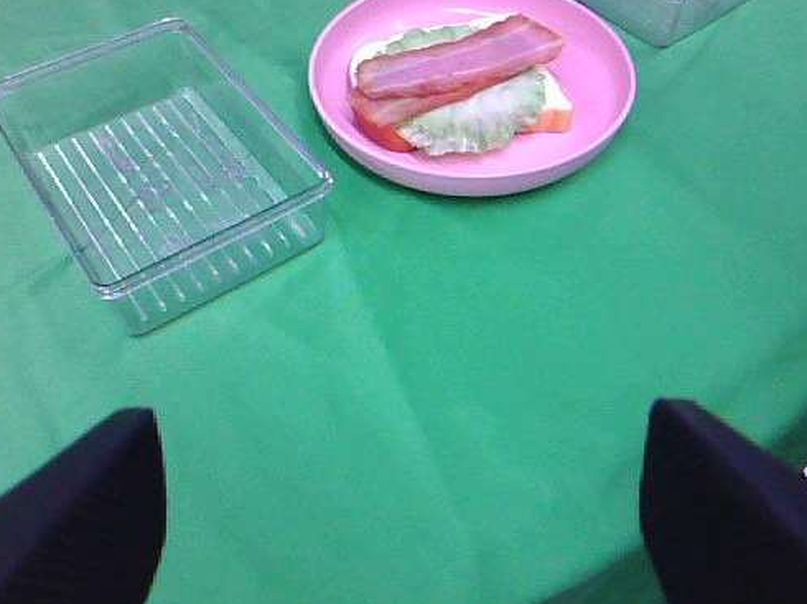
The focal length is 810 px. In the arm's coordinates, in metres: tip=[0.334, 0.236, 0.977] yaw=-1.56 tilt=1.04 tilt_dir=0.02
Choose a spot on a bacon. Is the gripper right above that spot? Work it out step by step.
Bacon: pixel (475, 61)
Going straight down, the gripper lands: below the image
Error right in the image ~ 0.052 m
Error up in the image ~ 0.372 m
Image right, in the arm's axes = (cos(yaw), sin(yaw)) = (cos(-1.56), sin(-1.56)) = (0.011, -1.000)
Image up, in the arm's axes = (-sin(yaw), cos(yaw)) = (1.000, 0.011)
Move = error right * image right + error up * image up = 0.052 * (0.011, -1.000) + 0.372 * (1.000, 0.011) = (0.373, -0.048) m
Target = tip + move = (0.334, 0.236) + (0.373, -0.048) = (0.707, 0.188) m
Distance to move = sqrt(0.373**2 + (-0.048)**2) = 0.376 m
Lined up (within 0.02 m)? 0.376 >= 0.02, so no
